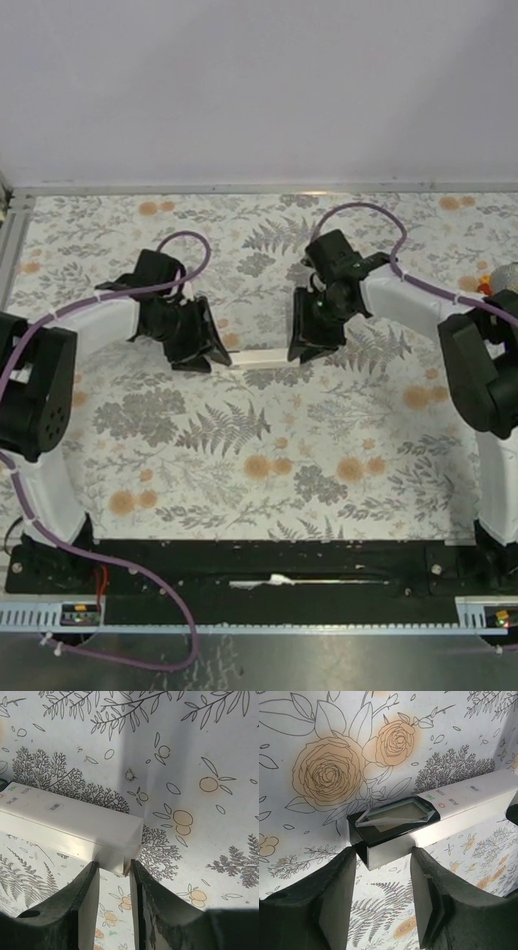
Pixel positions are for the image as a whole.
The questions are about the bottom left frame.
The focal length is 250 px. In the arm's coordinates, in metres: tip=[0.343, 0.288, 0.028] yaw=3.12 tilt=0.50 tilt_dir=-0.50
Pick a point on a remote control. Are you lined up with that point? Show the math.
Remote control: at (58, 822)
Spot straight below the gripper: (114, 865)
Error right in the picture: about -0.032 m
Error up in the picture: about 0.022 m
Picture right, in the arm's axes = (cos(yaw), sin(yaw)) = (cos(3.12), sin(3.12)) = (-1.000, 0.022)
Picture up, in the arm's axes = (-sin(yaw), cos(yaw)) = (-0.022, -1.000)
Move = error right * picture right + error up * picture up = -0.032 * (-1.000, 0.022) + 0.022 * (-0.022, -1.000) = (0.032, -0.023) m
Target = tip + move = (0.343, 0.288) + (0.032, -0.023) = (0.375, 0.265) m
Distance to move = sqrt(0.032^2 + (-0.023)^2) = 0.039 m
Lined up (within 0.02 m)? 0.039 >= 0.02, so no
